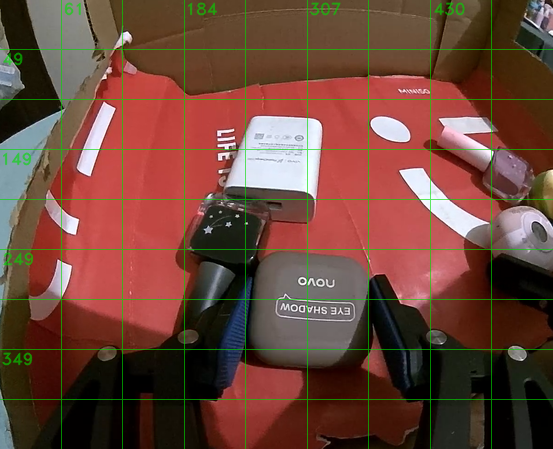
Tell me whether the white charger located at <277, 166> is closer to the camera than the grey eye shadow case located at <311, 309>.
no

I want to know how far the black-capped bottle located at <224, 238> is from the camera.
Roughly 12 cm from the viewpoint.

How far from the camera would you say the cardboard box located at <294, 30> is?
Depth: 18 cm.

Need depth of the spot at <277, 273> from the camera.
I'd estimate 11 cm.

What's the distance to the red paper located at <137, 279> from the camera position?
I'd estimate 12 cm.

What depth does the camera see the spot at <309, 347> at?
Maybe 10 cm.

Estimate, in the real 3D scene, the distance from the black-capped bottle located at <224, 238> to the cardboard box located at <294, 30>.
They're about 17 cm apart.

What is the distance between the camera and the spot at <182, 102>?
That's 21 cm.

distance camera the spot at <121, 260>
The camera is 12 cm from the spot at <121, 260>.

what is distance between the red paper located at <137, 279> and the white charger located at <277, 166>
9 cm or so.

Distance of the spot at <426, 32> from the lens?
Close to 19 cm.

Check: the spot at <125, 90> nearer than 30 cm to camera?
yes

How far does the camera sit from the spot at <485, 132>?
Maybe 19 cm.

